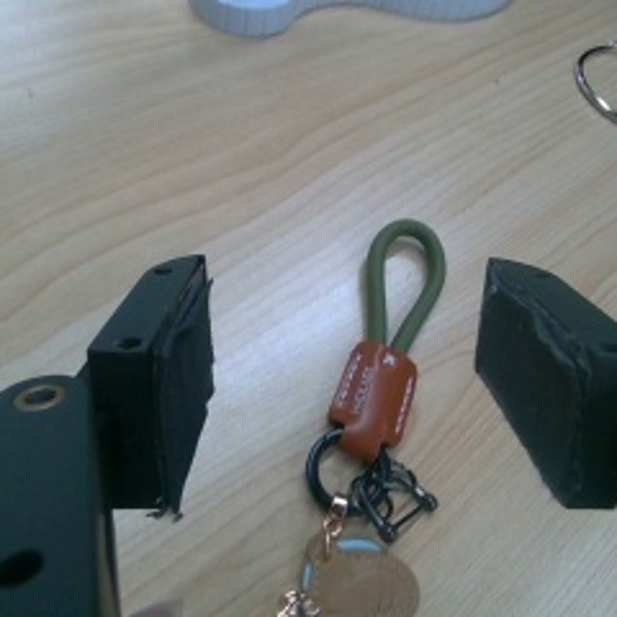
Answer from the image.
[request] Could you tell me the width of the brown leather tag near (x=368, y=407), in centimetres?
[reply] 2.5 centimetres
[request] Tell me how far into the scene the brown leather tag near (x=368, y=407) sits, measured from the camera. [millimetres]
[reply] 186 millimetres
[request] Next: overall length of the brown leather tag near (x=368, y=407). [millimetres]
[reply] 39 millimetres
